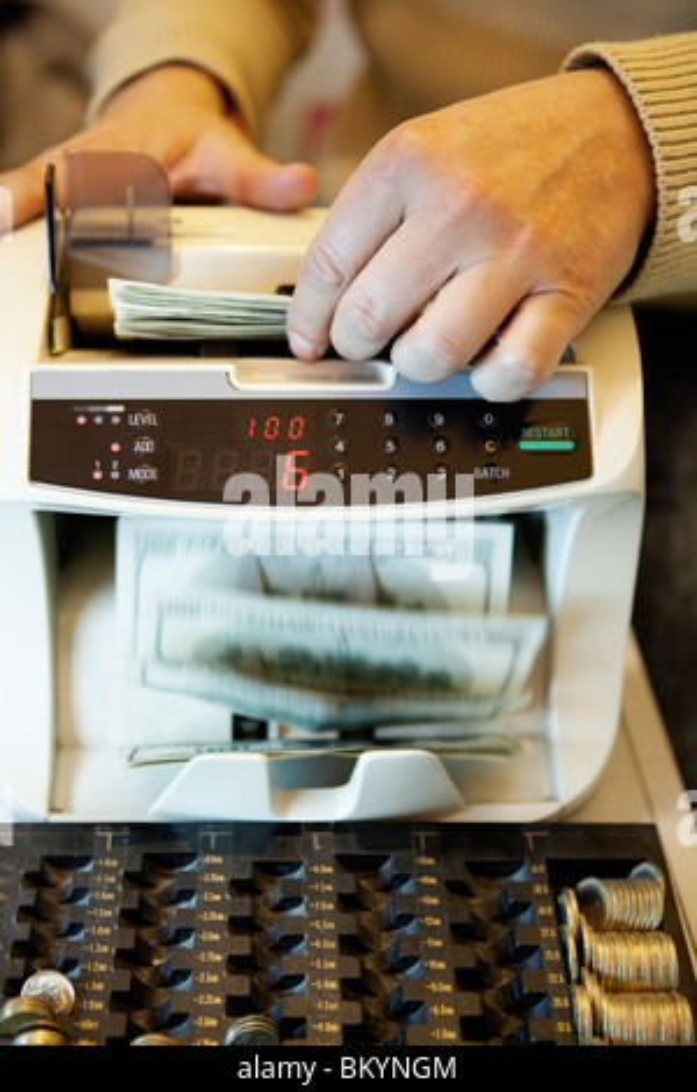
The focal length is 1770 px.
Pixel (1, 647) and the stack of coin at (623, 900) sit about ten inches from each other.
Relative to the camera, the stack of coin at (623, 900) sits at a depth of twenty-six inches.
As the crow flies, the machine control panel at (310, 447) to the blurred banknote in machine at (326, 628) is three inches.
